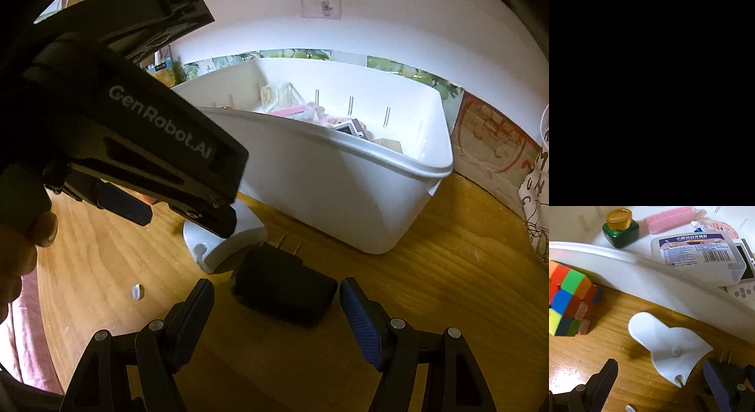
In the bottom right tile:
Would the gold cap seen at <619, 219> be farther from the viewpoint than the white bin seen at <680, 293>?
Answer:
yes
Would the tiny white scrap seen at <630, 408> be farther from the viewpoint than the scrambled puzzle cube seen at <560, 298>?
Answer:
yes
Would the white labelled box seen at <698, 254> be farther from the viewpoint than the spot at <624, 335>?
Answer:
no
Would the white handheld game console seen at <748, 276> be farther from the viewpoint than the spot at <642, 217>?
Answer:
no
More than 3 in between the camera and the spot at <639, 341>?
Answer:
yes
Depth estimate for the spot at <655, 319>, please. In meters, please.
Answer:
0.126 m
